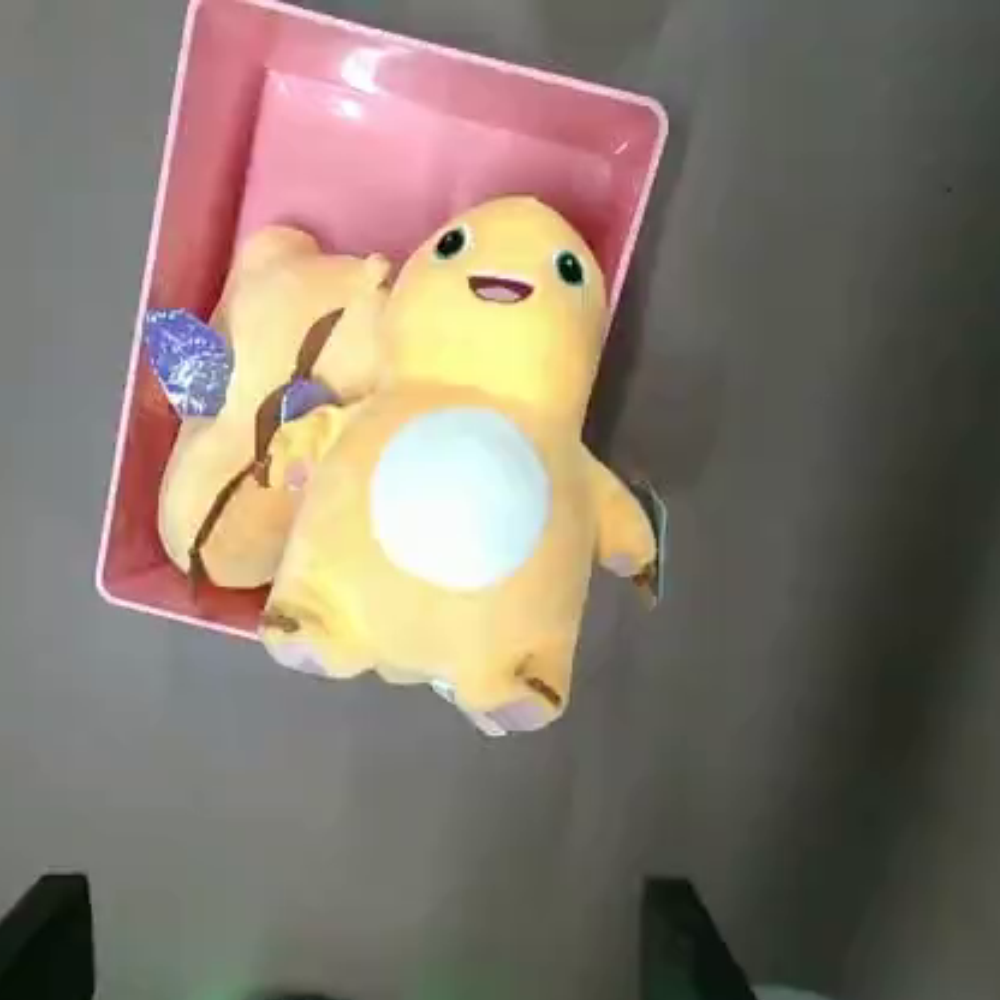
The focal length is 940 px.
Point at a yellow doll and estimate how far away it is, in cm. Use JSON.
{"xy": [457, 518], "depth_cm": 39.1}
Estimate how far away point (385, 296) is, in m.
0.467
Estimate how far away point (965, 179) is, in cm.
54.3
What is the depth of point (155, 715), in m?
0.655
